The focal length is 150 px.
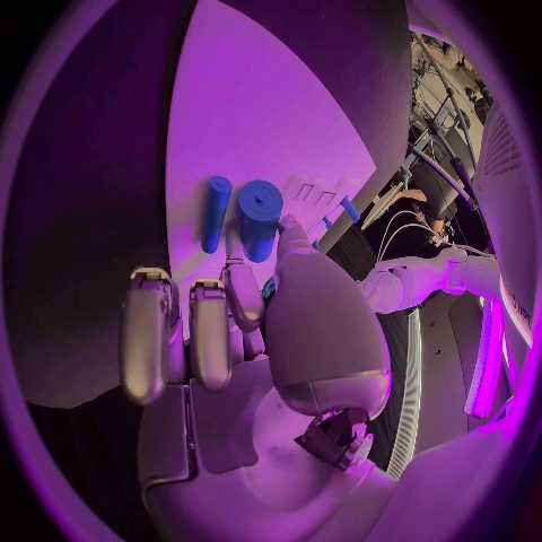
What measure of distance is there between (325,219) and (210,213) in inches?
8.93

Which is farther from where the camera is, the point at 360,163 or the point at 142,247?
the point at 360,163

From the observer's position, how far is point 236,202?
4.49 inches

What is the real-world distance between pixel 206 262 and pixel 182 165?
0.089 meters

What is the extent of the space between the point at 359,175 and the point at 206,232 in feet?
0.926

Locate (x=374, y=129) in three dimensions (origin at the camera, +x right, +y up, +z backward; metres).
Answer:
(0.152, 0.161, -0.147)

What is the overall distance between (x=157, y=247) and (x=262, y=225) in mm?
80

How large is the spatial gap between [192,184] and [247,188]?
4.1cm

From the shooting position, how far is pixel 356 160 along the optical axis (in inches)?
7.18

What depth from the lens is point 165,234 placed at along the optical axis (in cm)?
9.4

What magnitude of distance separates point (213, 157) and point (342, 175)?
0.194 metres

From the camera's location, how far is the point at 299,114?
0.273 ft

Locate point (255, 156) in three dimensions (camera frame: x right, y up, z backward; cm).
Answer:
(-0.8, 6.2, -9.2)

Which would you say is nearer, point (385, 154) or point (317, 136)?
point (317, 136)

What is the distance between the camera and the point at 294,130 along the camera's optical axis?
92 millimetres

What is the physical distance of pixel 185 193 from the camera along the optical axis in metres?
0.079

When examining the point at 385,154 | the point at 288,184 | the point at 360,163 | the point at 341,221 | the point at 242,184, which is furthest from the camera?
the point at 341,221

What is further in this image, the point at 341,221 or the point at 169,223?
the point at 341,221

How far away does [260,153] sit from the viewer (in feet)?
0.302

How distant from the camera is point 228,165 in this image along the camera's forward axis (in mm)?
85

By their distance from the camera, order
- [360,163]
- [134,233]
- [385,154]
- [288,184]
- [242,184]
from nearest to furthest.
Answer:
[134,233] < [242,184] < [288,184] < [360,163] < [385,154]

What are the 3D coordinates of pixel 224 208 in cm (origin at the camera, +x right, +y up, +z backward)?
(-2.8, 3.2, -9.3)

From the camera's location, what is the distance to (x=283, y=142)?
9.6 centimetres
